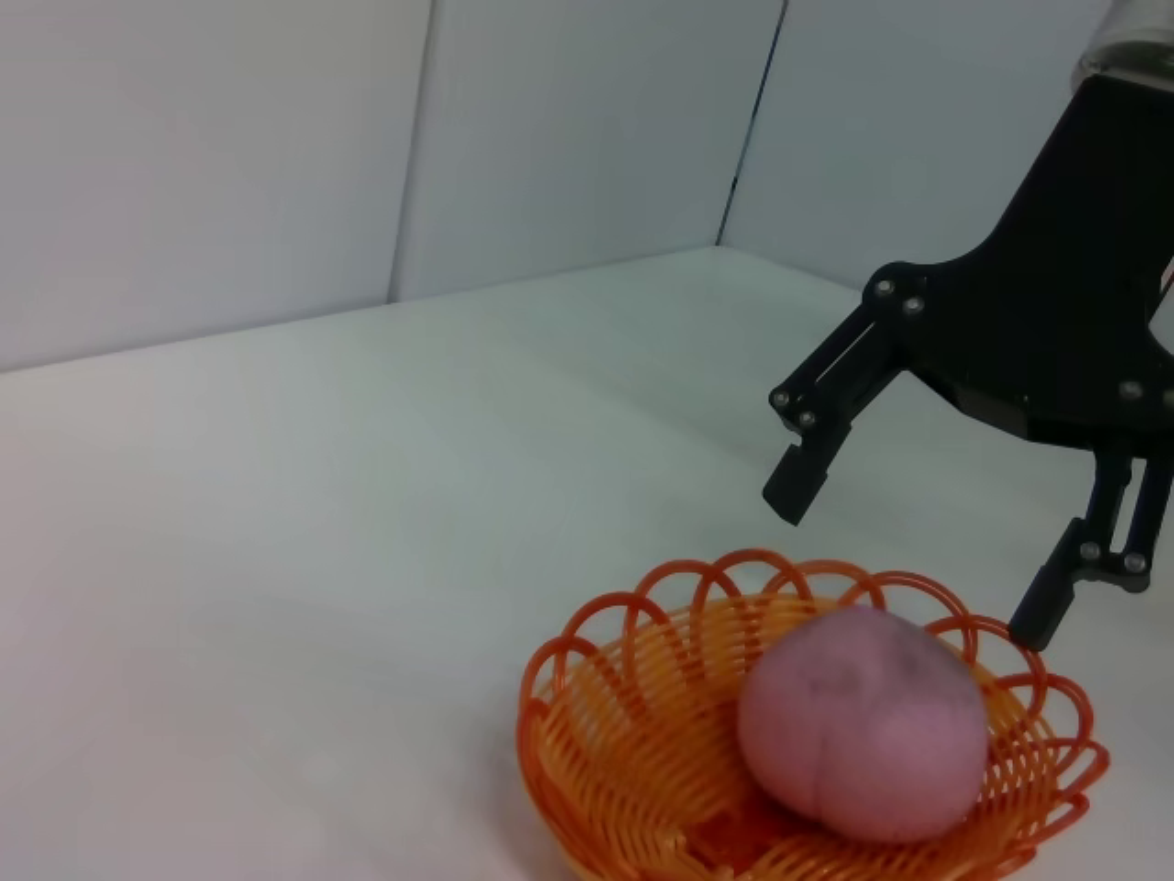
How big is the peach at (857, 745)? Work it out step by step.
Actual size ≈ 5.5 cm
Edges: (821, 822), (915, 625)
Size in the image = √((915 - 821)² + (822 - 625)²) = 218 px
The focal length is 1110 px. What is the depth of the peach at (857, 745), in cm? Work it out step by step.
Depth = focal length × actual size / size in the image = 1110 × 5.5 / 218 = 28.0 cm
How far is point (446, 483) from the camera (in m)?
0.431
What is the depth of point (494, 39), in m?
0.572
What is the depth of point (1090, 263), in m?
0.252
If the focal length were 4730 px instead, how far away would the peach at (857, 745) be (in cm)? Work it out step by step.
Depth = focal length × actual size / size in the image = 4730 × 5.5 / 218 = 119.3 cm
